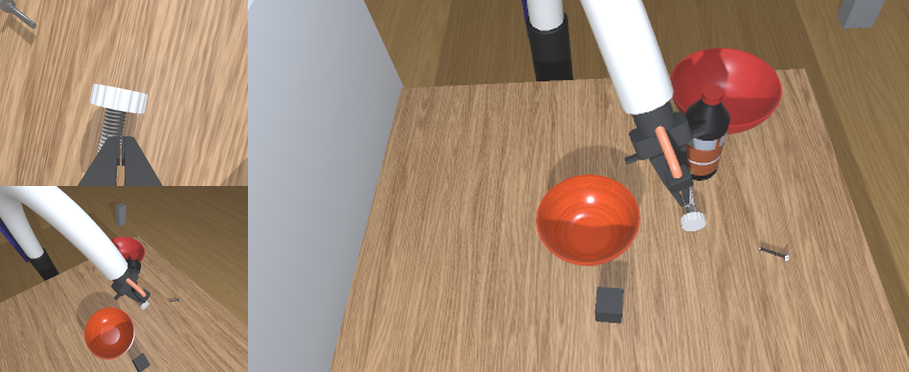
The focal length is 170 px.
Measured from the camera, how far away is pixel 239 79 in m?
0.116

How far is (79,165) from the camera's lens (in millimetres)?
141

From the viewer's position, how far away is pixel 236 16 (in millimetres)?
120

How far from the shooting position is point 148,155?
5.03 inches

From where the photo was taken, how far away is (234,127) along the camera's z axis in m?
0.115

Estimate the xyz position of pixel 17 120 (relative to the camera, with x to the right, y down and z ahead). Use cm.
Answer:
(-10.4, 2.7, 16.0)

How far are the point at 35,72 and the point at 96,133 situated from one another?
3.25 inches

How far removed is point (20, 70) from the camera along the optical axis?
0.162 meters

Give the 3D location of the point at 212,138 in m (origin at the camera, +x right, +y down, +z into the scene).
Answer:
(0.062, 0.032, 0.118)

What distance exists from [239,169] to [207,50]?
8.5 centimetres

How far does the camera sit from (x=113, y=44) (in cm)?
14.0

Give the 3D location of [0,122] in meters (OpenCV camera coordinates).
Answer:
(-0.124, 0.030, 0.164)

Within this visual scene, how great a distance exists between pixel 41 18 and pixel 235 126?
7.37 inches

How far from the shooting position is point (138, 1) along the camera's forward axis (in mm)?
138

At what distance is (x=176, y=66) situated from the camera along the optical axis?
12.7 cm
